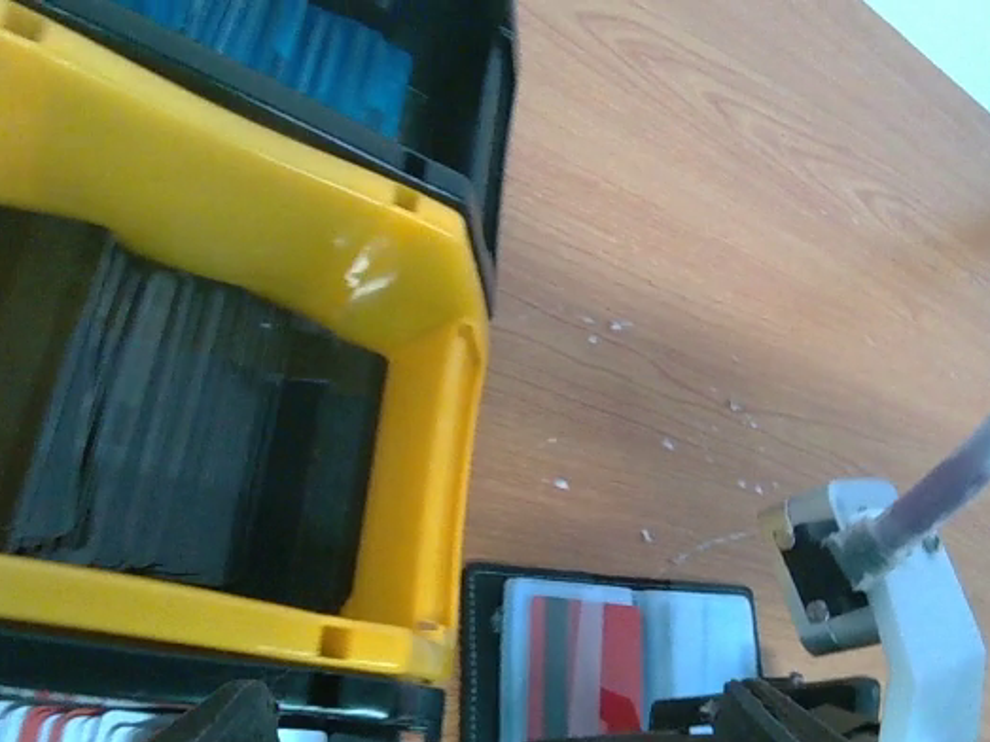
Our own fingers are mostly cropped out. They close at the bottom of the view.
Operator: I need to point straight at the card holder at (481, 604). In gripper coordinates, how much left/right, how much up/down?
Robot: It's 0.3cm left and 8.6cm down in the gripper's frame.
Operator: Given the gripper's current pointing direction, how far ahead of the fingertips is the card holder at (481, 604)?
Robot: Around 14.5cm forward.
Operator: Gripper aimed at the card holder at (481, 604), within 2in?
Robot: no
